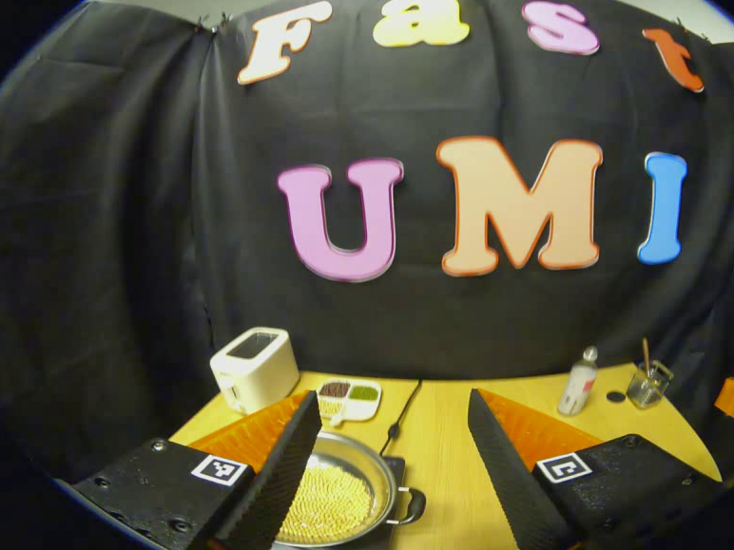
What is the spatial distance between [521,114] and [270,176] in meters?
0.595

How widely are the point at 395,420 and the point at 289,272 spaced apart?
0.463 m

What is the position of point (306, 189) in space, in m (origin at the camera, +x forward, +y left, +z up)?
(0.655, 0.140, 0.218)

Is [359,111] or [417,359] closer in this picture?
[359,111]

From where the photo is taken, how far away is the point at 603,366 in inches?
22.16

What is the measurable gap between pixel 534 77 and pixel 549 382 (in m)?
0.815

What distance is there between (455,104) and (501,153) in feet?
0.491

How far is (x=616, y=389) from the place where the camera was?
1.647 feet

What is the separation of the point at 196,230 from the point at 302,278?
385 millimetres

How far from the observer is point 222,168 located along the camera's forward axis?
0.726m

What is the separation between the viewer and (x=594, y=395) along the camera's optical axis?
1.681 feet

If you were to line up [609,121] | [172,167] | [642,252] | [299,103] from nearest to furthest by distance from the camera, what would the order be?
[609,121], [642,252], [299,103], [172,167]

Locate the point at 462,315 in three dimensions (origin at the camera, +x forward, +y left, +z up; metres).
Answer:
(0.631, -0.206, -0.103)

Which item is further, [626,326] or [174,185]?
[174,185]

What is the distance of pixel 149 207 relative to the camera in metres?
0.648

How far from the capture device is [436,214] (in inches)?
23.04

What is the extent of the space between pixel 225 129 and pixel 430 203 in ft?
2.010

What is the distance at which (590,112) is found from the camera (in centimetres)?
41.6

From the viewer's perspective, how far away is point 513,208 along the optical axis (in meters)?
0.533

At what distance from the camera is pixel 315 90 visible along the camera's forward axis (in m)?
0.591

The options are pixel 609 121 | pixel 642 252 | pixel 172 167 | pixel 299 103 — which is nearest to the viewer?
pixel 609 121

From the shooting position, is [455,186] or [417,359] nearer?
[455,186]

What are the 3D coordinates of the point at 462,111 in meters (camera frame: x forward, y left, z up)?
(0.509, -0.187, 0.375)
